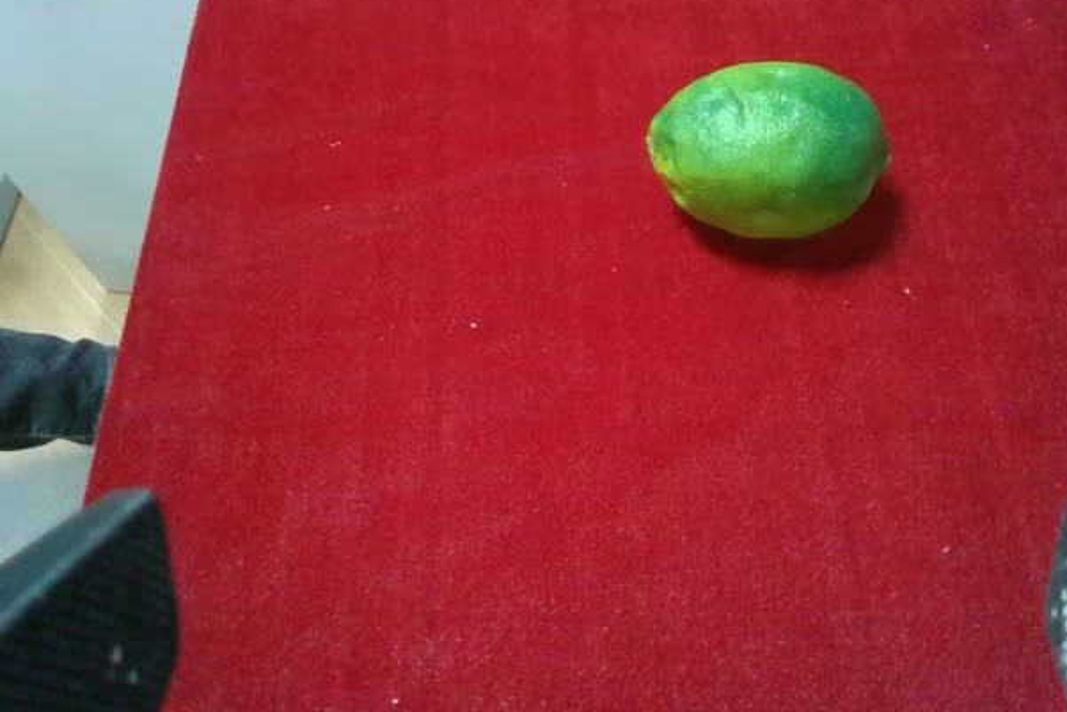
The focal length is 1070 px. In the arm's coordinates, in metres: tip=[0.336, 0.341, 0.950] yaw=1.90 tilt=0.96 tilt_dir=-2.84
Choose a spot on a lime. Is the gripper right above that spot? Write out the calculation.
Lime: pixel (767, 150)
Where the gripper would land: below the picture
Error right in the picture: about 0.067 m
Error up in the picture: about 0.189 m
Picture right, in the arm's axes = (cos(yaw), sin(yaw)) = (cos(1.90), sin(1.90)) = (-0.323, 0.946)
Picture up, in the arm's axes = (-sin(yaw), cos(yaw)) = (-0.946, -0.323)
Move = error right * picture right + error up * picture up = 0.067 * (-0.323, 0.946) + 0.189 * (-0.946, -0.323) = (-0.200, 0.002) m
Goal = tip + move = (0.336, 0.341) + (-0.200, 0.002) = (0.136, 0.343) m
Distance to move = sqrt((-0.200)^2 + 0.002^2) = 0.200 m
Lined up (within 0.02 m)? 0.200 >= 0.02, so no
